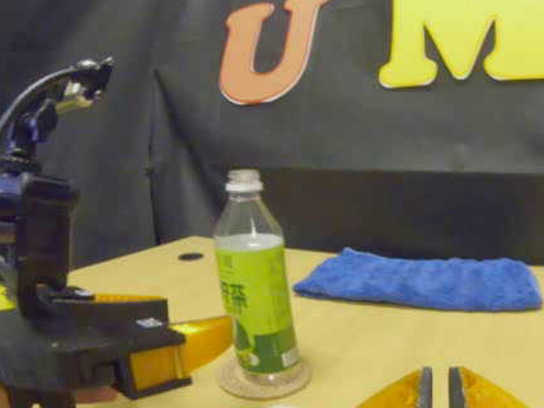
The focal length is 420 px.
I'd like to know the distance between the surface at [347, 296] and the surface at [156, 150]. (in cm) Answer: 81.2 centimetres
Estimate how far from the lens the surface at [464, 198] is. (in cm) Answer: 61.6 centimetres
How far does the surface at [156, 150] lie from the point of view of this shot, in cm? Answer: 115.2 centimetres
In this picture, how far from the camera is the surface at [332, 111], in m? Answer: 0.784 metres
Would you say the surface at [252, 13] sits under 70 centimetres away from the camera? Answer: Nope
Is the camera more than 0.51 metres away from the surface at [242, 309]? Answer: Nope
